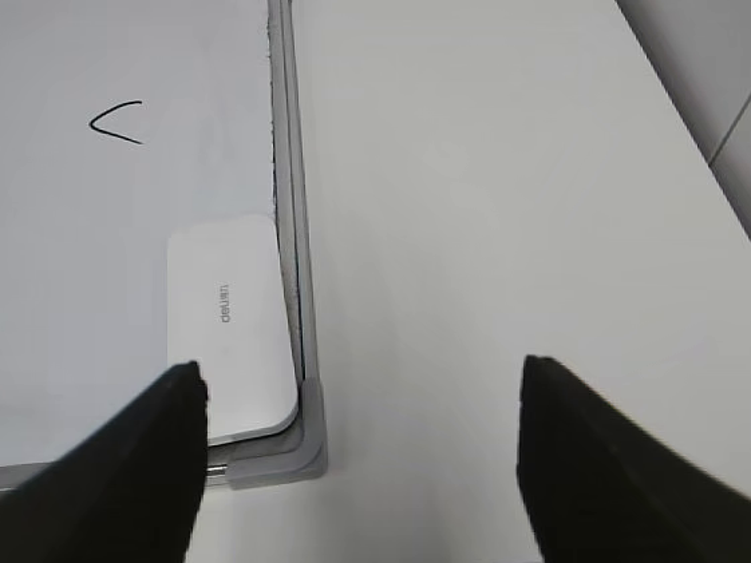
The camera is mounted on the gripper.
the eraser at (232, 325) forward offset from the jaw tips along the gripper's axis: 8 inches
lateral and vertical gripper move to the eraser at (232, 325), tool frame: left by 3 inches, then down by 4 inches
